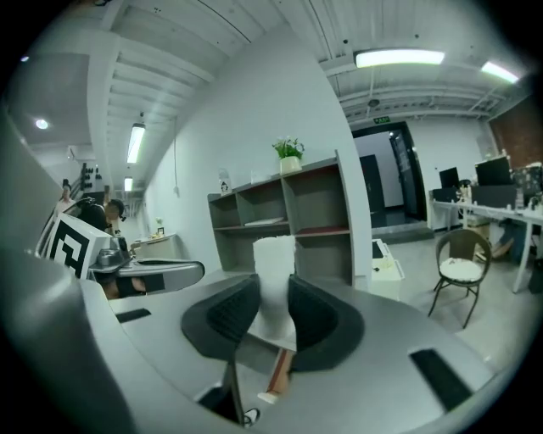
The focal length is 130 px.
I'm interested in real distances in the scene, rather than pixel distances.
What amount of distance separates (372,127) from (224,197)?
3346 millimetres

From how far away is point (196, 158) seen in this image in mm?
1141

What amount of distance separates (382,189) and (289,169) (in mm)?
3296

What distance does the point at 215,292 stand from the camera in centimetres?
7.2

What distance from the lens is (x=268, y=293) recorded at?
10.3 cm

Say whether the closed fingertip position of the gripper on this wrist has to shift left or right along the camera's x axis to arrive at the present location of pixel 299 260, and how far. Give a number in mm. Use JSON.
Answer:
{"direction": "right", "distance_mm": 137}

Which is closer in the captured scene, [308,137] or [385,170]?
[308,137]

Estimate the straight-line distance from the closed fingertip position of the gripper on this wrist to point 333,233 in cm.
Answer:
43.8

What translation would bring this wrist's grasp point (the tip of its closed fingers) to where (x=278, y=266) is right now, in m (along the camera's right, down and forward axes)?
(0.011, -0.009, 0.000)

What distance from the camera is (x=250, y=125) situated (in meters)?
0.76

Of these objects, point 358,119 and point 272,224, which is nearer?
point 272,224

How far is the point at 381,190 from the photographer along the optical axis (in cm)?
257.0

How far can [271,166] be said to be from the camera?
2.348 feet

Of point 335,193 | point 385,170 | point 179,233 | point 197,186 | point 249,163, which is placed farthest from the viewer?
point 385,170

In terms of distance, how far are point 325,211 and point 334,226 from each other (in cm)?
8.6

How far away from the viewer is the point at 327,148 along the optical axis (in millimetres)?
550

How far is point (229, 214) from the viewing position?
927mm

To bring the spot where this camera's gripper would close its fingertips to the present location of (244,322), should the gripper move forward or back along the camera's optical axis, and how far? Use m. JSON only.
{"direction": "back", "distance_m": 0.024}

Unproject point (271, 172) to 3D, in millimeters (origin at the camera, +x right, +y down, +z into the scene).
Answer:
(-16, -248, 724)

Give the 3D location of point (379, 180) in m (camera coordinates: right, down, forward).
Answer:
(2.582, -0.854, 2.556)

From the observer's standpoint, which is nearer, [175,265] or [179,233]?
[175,265]

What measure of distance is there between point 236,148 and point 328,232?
818 millimetres

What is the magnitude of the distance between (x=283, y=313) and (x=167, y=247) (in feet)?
5.77

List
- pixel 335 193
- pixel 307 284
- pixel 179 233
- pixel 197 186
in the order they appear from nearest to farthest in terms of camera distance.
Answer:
1. pixel 307 284
2. pixel 335 193
3. pixel 197 186
4. pixel 179 233

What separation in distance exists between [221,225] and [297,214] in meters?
0.60

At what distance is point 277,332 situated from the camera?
10.0 centimetres

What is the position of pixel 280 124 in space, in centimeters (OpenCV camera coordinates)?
(3.8, -52.7, 65.2)
